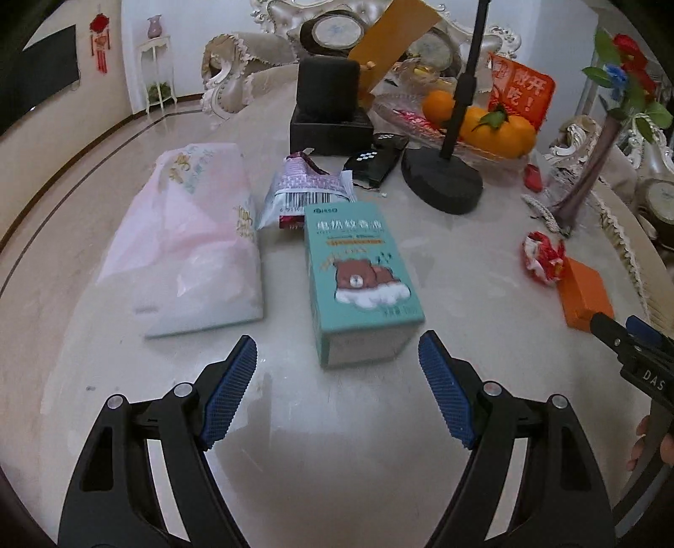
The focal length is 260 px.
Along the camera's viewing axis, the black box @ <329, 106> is 26.4 cm out.
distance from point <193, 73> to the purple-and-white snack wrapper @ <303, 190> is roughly 330.8 cm
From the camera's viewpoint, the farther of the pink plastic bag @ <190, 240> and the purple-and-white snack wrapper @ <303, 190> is the purple-and-white snack wrapper.
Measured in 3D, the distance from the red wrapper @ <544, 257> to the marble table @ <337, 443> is 23.0 cm.
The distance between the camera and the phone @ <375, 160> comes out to 27.4 cm.
